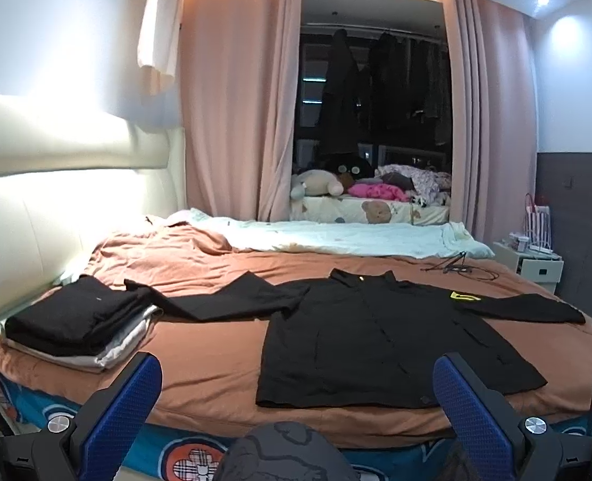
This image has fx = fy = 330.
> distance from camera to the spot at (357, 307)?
0.87 m
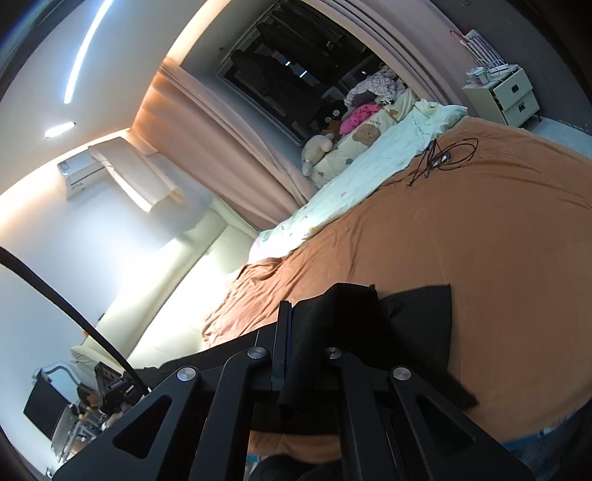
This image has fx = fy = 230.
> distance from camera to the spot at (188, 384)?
0.06 m
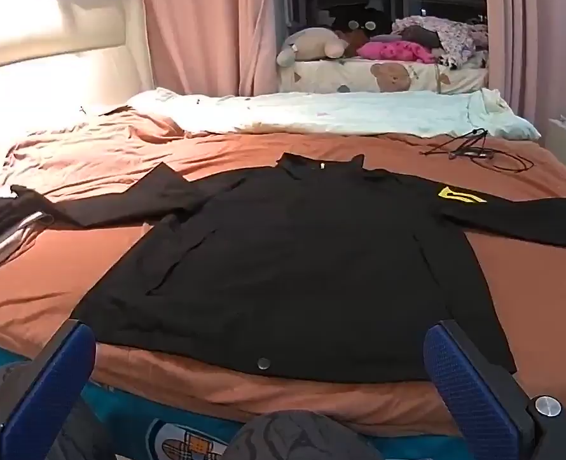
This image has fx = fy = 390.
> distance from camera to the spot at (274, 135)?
1.35 m
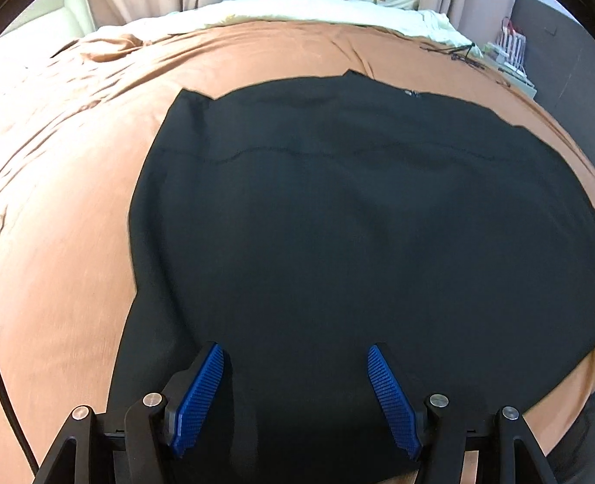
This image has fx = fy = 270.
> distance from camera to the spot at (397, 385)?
0.07 m
